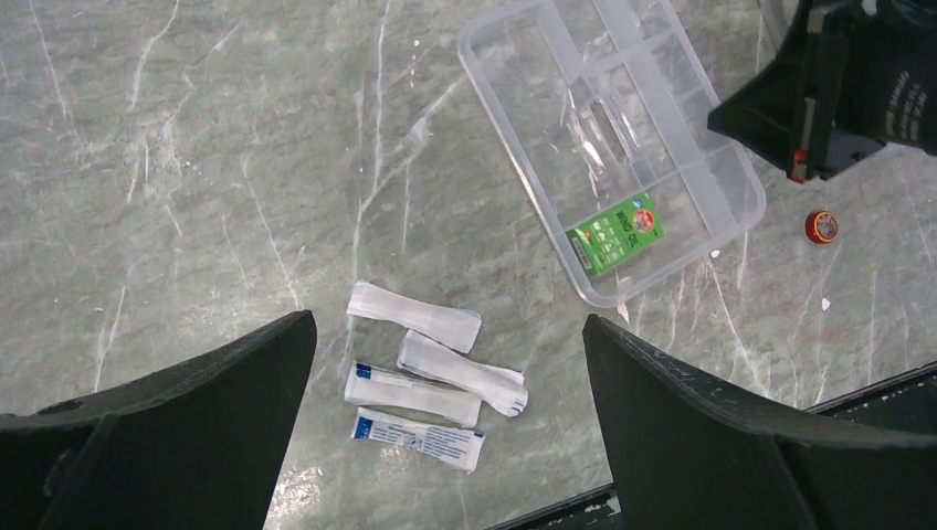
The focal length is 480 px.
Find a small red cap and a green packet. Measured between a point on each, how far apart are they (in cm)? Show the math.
Small red cap: pixel (821, 226), depth ≈ 37.3 cm
Green packet: pixel (622, 231), depth ≈ 31.9 cm
Offset in the image plane ≈ 17.6 cm
Depth offset = 37.3 - 31.9 = 5.4 cm
Distance = sqrt(offset in the image plane^2 + depth offset^2) = sqrt(17.6^2 + 5.4^2) = 18.4 cm
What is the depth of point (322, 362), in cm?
29.2
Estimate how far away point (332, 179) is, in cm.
30.1
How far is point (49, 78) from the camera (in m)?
0.271
